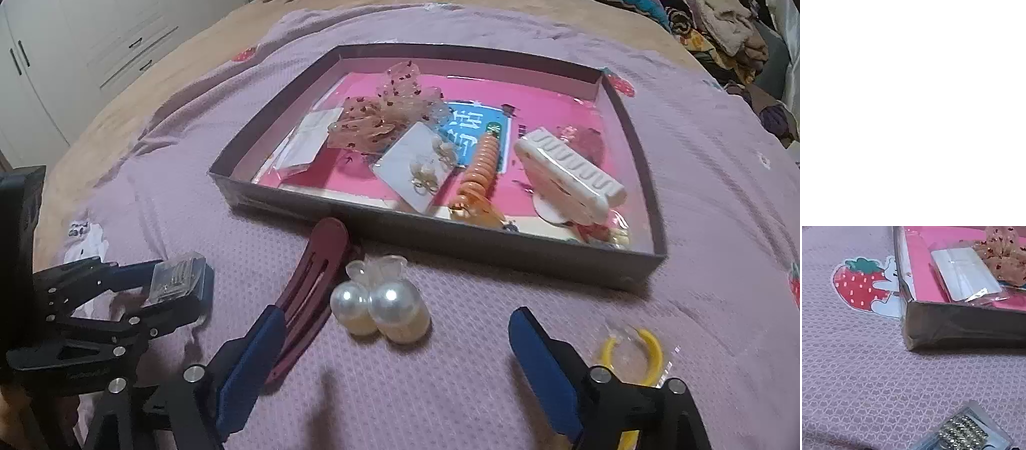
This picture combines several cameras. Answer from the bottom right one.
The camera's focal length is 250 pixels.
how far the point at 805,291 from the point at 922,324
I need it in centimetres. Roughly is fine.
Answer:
11 cm
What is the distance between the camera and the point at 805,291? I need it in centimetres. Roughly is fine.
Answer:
20 cm
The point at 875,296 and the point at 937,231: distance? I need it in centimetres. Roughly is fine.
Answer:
15 cm
